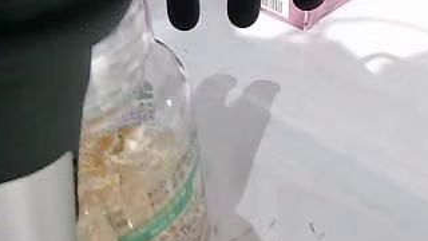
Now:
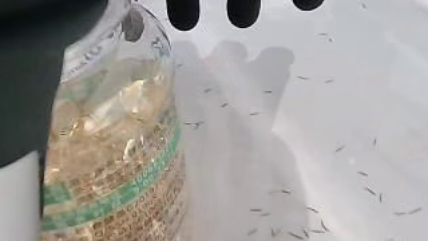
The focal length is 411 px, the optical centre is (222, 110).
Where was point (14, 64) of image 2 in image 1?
on the gripper
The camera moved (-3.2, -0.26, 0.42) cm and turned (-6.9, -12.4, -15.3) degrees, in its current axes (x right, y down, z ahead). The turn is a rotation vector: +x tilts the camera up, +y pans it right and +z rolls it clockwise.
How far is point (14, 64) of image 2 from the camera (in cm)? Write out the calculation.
Same point in image 1: it moves with the camera, so can't triangulate
Depth: about 3.9 cm
